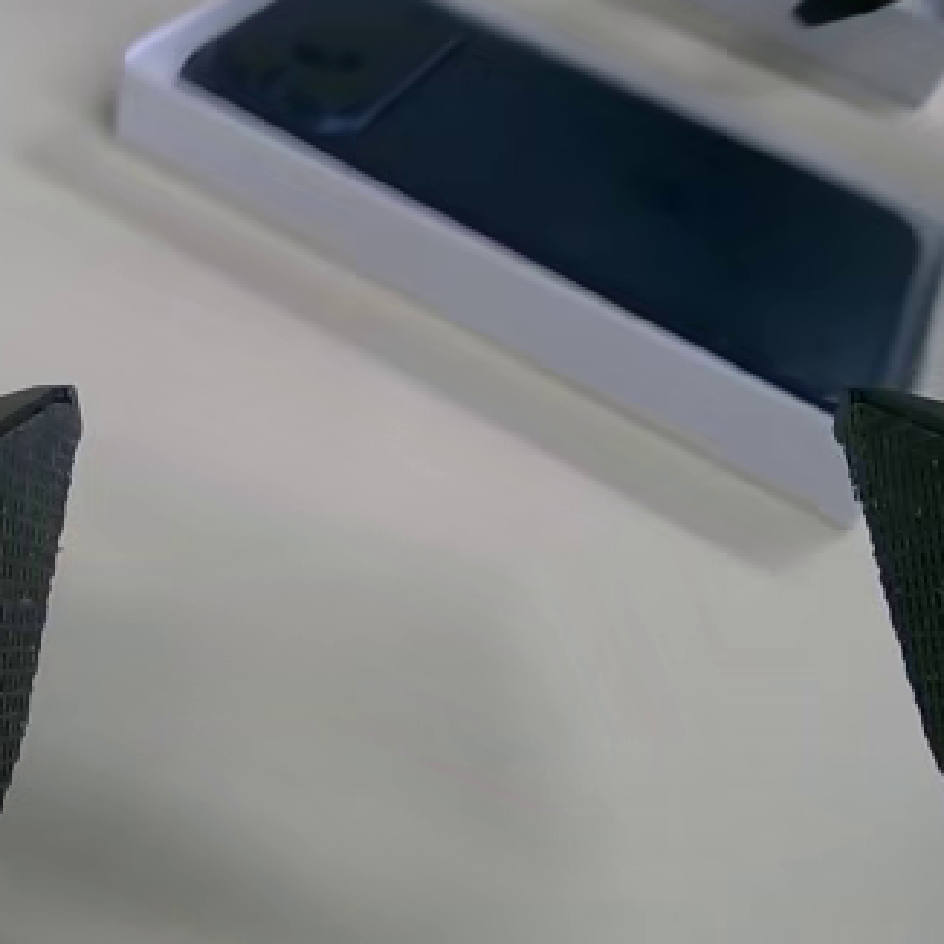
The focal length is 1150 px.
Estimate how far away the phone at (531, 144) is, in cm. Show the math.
Actual size ≈ 15.8 cm
Endpoints: (262, 10), (923, 340)
Apparent size = sqrt((923 - 262)^2 + (340 - 10)^2) = 739 px
Distance from the camera = focal length * actual size / apparent size = 1150 * 15.8 / 739 = 24.6 cm
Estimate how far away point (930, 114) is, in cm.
34.4
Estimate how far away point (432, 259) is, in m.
0.223
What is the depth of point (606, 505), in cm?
20.0
